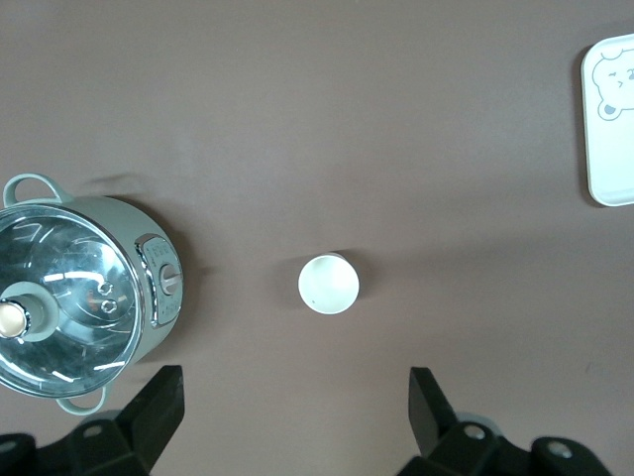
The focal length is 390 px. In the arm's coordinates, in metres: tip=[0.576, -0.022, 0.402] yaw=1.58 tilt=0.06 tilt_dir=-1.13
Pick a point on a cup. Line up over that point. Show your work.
Cup: pixel (329, 280)
Going straight down, the gripper lands at: (326, 259)
Offset right in the image ~ 0.004 m
Offset up in the image ~ -0.029 m
Image right, in the arm's axes = (cos(yaw), sin(yaw)) = (cos(1.58), sin(1.58)) = (-0.009, 1.000)
Image up, in the arm's axes = (-sin(yaw), cos(yaw)) = (-1.000, -0.009)
Move = offset right * image right + offset up * image up = 0.004 * (-0.009, 1.000) + (-0.029) * (-1.000, -0.009) = (0.029, 0.004) m
New position = tip + move = (0.576, -0.022) + (0.029, 0.004) = (0.605, -0.018) m
Distance to move = sqrt(0.029**2 + 0.004**2) = 0.029 m
Lined up before moving (within 0.02 m)? 0.029 >= 0.02, so no
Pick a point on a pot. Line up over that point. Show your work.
Pot: pixel (91, 272)
Going straight down, the gripper lands at: (326, 259)
Offset right in the image ~ -0.310 m
Offset up in the image ~ -0.008 m
Image right, in the arm's axes = (cos(yaw), sin(yaw)) = (cos(1.58), sin(1.58)) = (-0.009, 1.000)
Image up, in the arm's axes = (-sin(yaw), cos(yaw)) = (-1.000, -0.009)
Move = offset right * image right + offset up * image up = -0.310 * (-0.009, 1.000) + (-0.008) * (-1.000, -0.009) = (0.011, -0.310) m
New position = tip + move = (0.576, -0.022) + (0.011, -0.310) = (0.587, -0.332) m
Distance to move = sqrt(0.011**2 + (-0.310)**2) = 0.310 m
Lined up before moving (within 0.02 m)? 0.310 >= 0.02, so no
